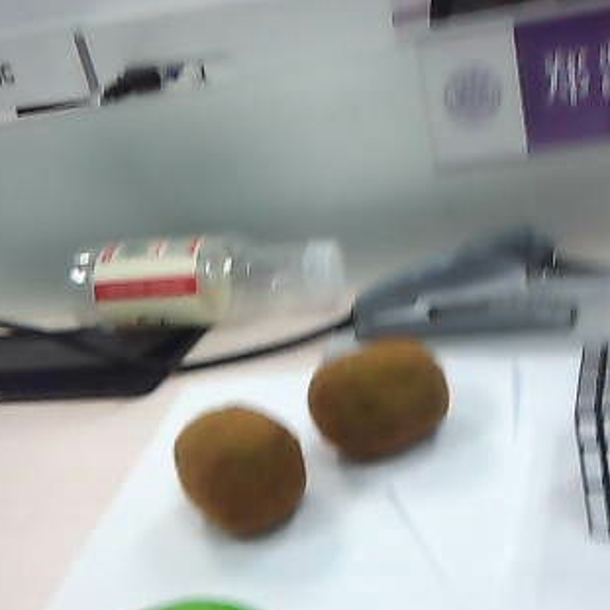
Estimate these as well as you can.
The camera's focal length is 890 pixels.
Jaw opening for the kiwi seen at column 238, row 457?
6.3cm

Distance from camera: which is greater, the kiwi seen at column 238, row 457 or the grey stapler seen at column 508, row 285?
the grey stapler

